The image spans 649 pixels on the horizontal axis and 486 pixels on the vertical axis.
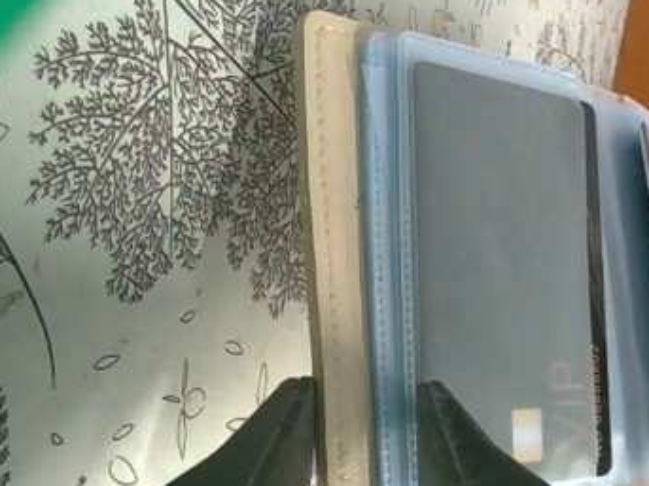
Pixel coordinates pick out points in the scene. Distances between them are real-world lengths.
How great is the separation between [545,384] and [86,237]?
98mm

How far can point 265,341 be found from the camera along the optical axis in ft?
0.601

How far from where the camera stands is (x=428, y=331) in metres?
0.153

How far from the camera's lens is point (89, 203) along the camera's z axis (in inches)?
5.02

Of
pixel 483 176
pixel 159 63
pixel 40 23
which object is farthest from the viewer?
pixel 483 176

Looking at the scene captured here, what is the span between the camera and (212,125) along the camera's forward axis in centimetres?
15.0

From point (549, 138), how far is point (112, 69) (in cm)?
10.0

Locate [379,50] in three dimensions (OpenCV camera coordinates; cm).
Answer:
(1.1, -3.6, 15.5)

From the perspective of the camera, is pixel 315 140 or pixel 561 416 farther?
pixel 561 416

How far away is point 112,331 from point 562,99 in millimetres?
114

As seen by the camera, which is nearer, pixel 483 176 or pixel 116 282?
pixel 116 282

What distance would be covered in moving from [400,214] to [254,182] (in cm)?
3.2

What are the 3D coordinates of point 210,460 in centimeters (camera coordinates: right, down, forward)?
(-1.4, 2.7, 10.1)

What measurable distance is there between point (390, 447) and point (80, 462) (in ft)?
0.175

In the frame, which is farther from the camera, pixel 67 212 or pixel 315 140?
pixel 315 140

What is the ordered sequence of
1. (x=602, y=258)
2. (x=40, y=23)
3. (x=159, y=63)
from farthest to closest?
(x=602, y=258) > (x=159, y=63) > (x=40, y=23)

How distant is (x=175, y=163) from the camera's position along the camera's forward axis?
5.63 inches

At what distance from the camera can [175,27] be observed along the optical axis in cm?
13.6

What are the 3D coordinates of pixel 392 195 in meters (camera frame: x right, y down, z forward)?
(0.013, -0.009, 0.153)

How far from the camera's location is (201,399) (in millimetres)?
165

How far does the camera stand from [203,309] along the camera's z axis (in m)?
0.159

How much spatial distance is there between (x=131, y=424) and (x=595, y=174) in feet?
0.391

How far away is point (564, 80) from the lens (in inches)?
7.45
